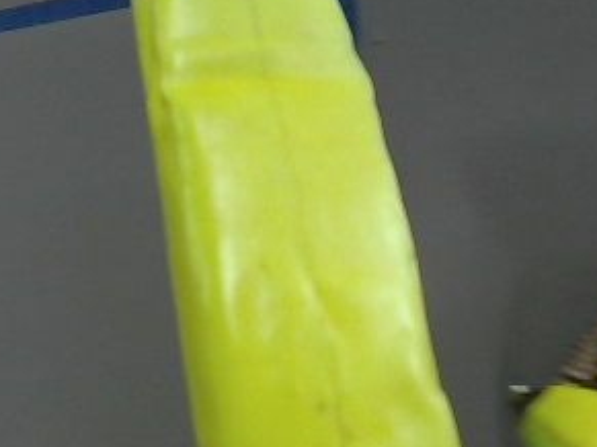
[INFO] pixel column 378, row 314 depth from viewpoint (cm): 13.7
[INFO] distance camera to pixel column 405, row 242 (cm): 14.3
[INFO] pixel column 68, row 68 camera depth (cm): 41.3
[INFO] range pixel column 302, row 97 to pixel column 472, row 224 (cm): 23.2
